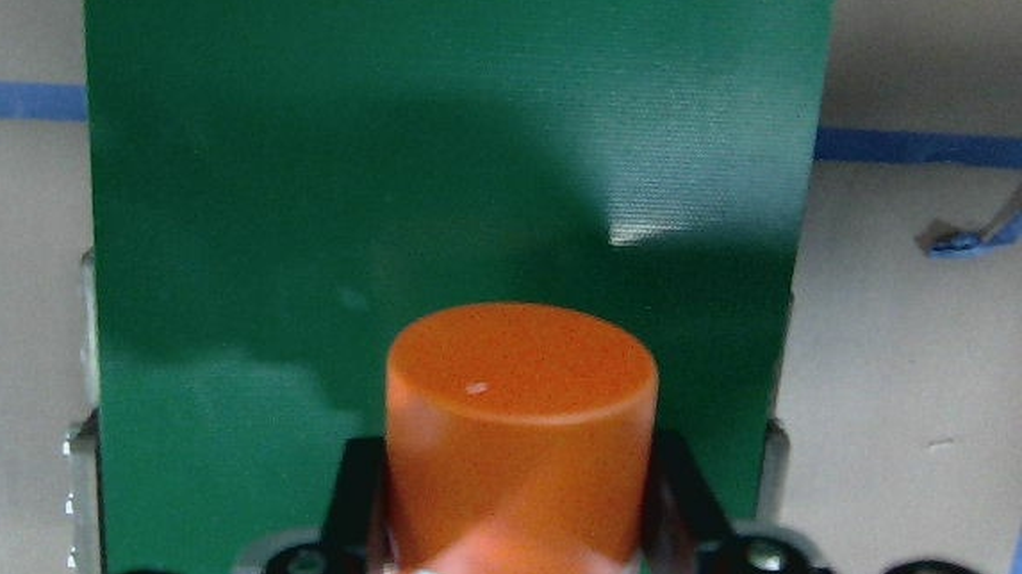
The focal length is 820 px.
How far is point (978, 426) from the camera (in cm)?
28.6
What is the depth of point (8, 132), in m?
0.228
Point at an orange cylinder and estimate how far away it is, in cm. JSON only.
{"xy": [519, 405], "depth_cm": 13.0}
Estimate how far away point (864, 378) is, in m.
0.277
